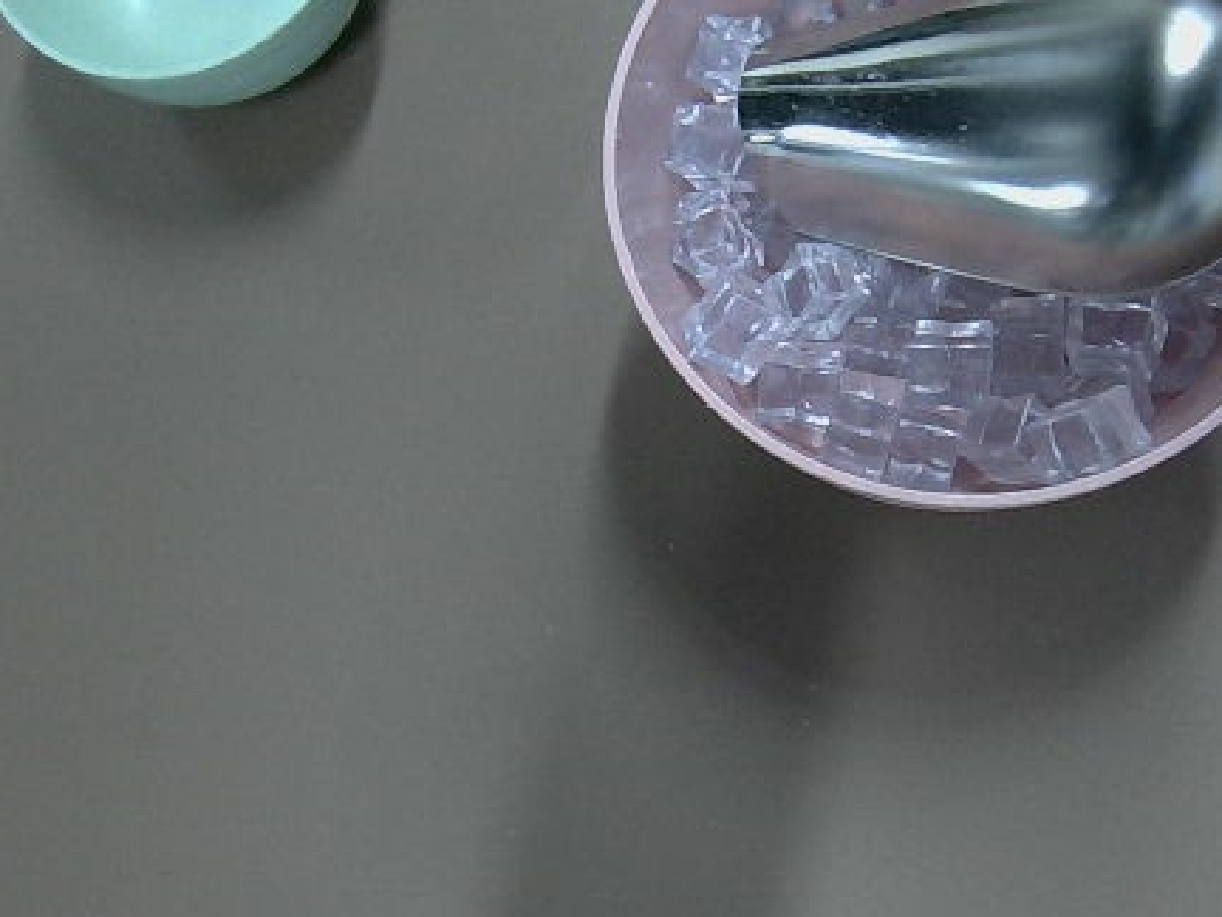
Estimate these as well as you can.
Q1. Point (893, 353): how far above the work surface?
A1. about 2.1 in

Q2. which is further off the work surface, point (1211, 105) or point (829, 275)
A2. point (1211, 105)

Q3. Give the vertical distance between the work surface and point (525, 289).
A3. about 0.0 in

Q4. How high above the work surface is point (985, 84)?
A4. about 4.0 in

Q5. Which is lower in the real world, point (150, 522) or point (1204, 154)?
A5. point (150, 522)

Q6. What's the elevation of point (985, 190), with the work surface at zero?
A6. about 3.7 in

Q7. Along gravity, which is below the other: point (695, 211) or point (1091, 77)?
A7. point (695, 211)

